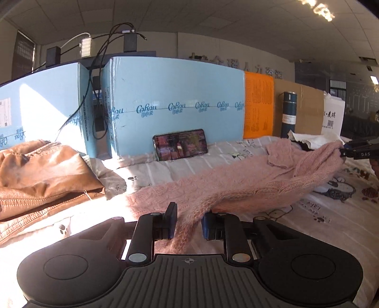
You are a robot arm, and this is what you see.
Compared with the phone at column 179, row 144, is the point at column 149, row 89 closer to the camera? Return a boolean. True
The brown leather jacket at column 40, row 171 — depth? 0.232 meters
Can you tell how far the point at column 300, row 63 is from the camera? 4.667 meters
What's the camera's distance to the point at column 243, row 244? 0.070 meters
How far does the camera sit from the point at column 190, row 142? 0.493 meters
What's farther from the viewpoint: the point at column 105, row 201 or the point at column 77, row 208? The point at column 105, row 201
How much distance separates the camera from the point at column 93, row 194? 0.235 meters
